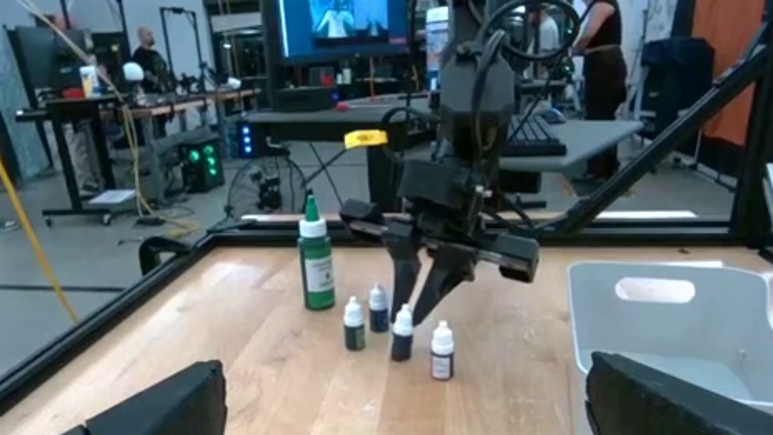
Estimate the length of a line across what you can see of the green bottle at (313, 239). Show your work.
Actual size ≈ 11.9 cm
Opposite edges: (310, 195), (320, 308)
Size in pixels = √((320 - 310)² + (308 - 195)²) = 113 px
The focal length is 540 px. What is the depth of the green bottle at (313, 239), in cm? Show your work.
Distance = focal length · actual size / size in pixels = 540 · 11.9 / 113 = 56.9 cm
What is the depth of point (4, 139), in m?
4.999
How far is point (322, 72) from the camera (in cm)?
136.3
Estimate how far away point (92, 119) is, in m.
3.753
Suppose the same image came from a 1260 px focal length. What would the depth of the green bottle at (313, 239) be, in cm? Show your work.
Distance = focal length · actual size / size in pixels = 1260 · 11.9 / 113 = 132.7 cm
